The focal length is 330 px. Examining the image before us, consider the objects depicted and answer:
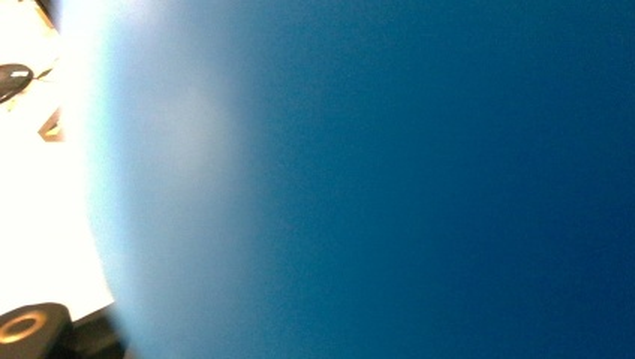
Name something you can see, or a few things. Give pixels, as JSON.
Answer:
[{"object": "blue wall", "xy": [412, 180]}]

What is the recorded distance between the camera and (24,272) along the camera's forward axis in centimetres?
27.4
